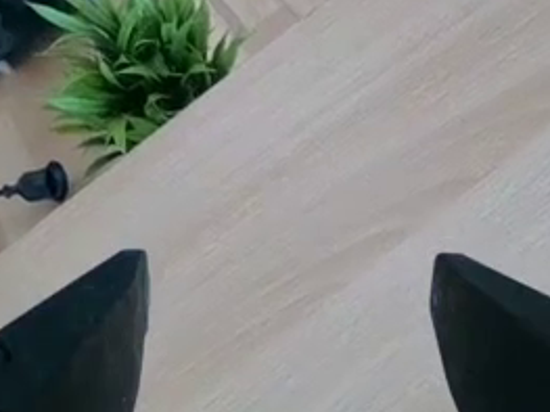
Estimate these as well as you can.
pixel (293, 109) z-depth - 11.7 inches
pixel (358, 49)/pixel (496, 266) farther from lens - pixel (358, 49)
lens-to-pixel (281, 318) distance - 10.2 inches
pixel (410, 216) depth estimate - 10.2 inches
